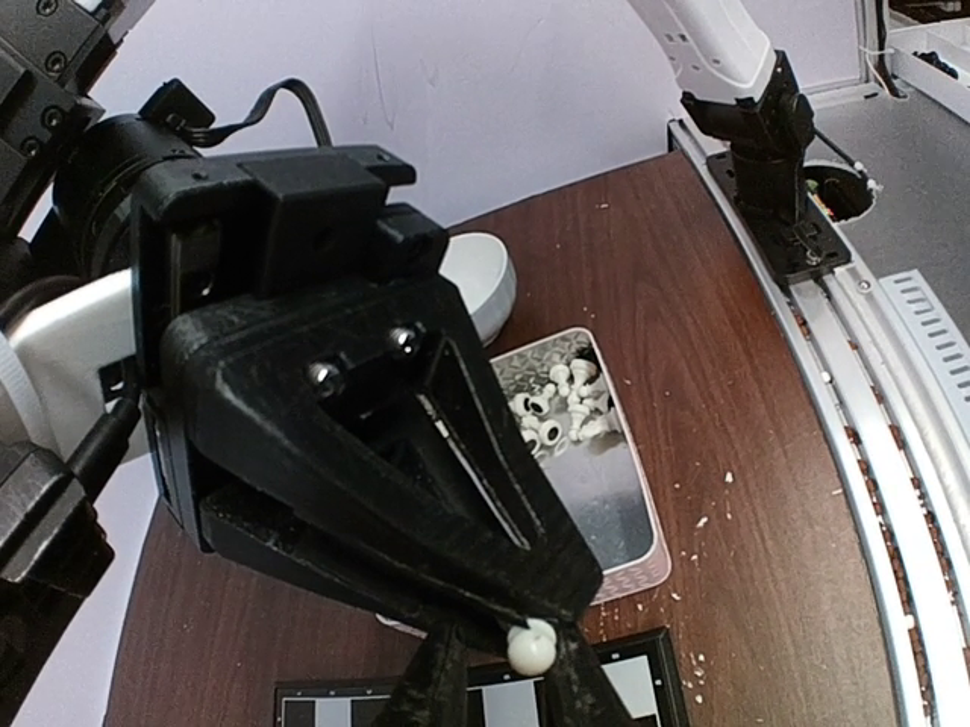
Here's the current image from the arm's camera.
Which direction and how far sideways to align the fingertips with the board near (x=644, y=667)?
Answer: 7.4cm right
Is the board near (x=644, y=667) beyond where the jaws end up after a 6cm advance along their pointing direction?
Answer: yes
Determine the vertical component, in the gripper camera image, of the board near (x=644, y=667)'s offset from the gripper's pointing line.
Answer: 14.4cm down
